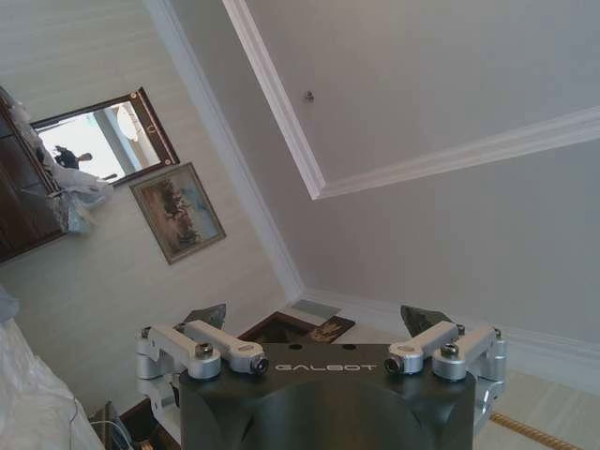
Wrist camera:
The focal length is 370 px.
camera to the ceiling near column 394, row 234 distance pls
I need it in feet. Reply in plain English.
Its depth is about 7.9 ft.

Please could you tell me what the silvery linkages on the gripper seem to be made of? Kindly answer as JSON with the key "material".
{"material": "metal"}

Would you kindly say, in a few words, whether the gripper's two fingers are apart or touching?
Apart, not touching.

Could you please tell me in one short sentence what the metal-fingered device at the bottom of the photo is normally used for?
It is a robot gripper, normally used for grasping and holding objects.

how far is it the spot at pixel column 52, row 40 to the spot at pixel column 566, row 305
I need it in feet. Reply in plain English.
They're about 13.3 ft apart.

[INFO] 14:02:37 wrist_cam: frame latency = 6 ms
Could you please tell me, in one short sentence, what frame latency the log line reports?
The log line reports a frame latency of 6 ms.

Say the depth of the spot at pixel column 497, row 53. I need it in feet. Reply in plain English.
It's roughly 5.1 ft from the lens.

